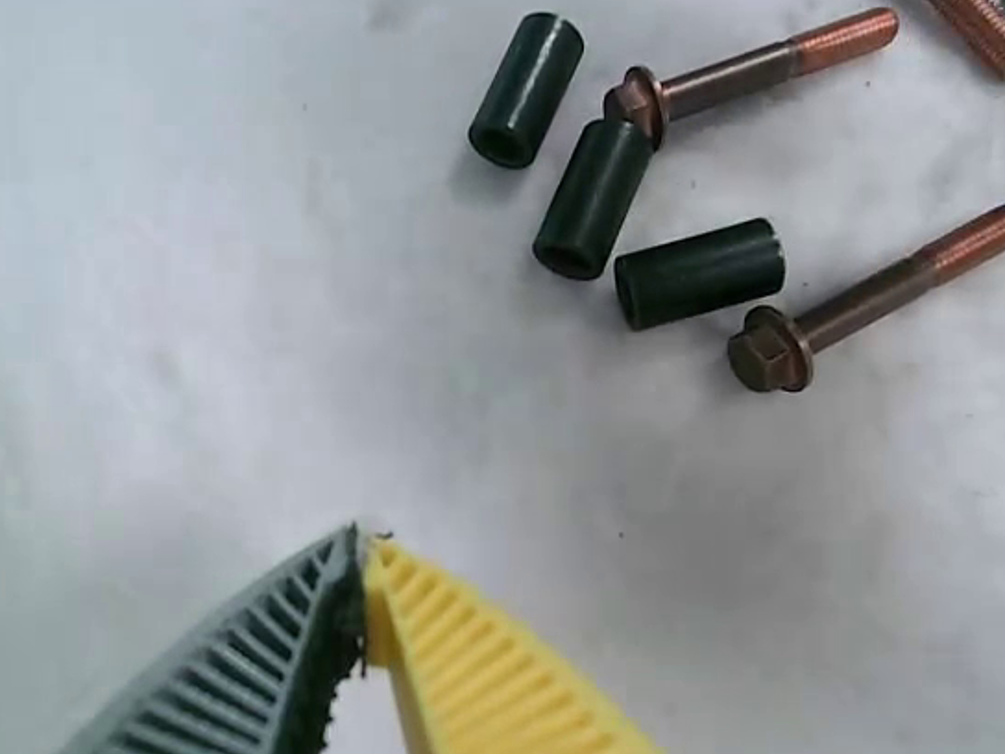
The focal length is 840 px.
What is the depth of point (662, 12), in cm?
20.1
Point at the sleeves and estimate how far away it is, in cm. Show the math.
Location: (590, 198)
Edge pixels: (561, 274), (626, 121)
Size in pixels = √((626 − 561)² + (274 − 121)²) = 166 px
True size ≈ 3.5 cm
Distance = focal length × true size / size in pixels = 840 × 3.5 / 166 = 17.7 cm
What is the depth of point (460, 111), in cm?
20.1
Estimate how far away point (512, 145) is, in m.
0.19
